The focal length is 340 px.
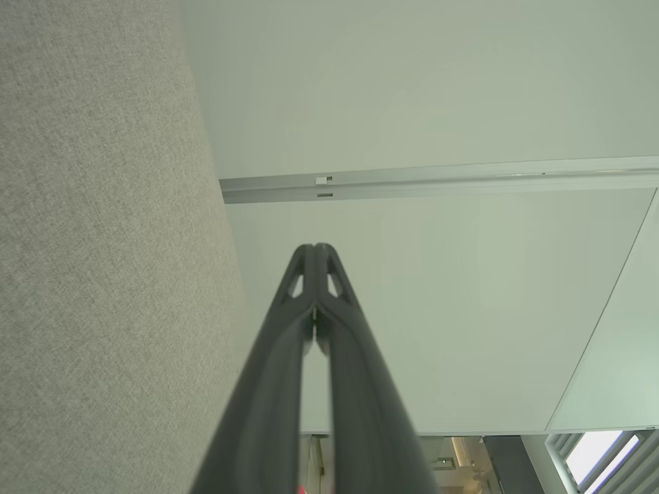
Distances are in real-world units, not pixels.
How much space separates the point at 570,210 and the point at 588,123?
199 mm

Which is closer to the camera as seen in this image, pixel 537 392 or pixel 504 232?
pixel 504 232

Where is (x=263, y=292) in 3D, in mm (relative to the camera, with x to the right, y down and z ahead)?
(-180, 123, 917)

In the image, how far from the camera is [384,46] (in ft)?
1.924

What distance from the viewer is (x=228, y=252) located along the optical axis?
0.429 meters

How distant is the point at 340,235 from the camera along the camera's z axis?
2.687ft

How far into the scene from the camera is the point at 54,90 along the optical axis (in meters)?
0.153

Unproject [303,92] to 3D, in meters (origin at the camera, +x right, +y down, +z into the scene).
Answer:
(-0.048, -0.300, 0.628)

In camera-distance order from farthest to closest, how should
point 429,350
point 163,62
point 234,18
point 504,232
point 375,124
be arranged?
point 429,350 > point 504,232 > point 375,124 > point 234,18 > point 163,62

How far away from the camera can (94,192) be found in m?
0.181

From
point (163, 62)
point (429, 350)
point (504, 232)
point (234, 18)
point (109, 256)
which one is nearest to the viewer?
point (109, 256)

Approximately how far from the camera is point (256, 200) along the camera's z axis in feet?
2.505

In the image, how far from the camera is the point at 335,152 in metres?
0.696

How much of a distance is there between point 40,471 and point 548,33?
82.5 cm

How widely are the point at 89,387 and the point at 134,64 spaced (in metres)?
0.217

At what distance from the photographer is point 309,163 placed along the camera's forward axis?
0.708 metres

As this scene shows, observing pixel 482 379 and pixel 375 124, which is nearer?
pixel 375 124

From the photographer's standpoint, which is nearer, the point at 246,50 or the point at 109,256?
the point at 109,256

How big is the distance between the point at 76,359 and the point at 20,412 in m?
0.035

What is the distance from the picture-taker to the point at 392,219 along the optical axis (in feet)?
2.604

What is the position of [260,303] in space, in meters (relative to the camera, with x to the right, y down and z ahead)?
(-0.191, 0.156, 0.934)

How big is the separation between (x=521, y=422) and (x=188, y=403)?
1269 millimetres

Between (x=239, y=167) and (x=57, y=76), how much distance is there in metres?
0.569
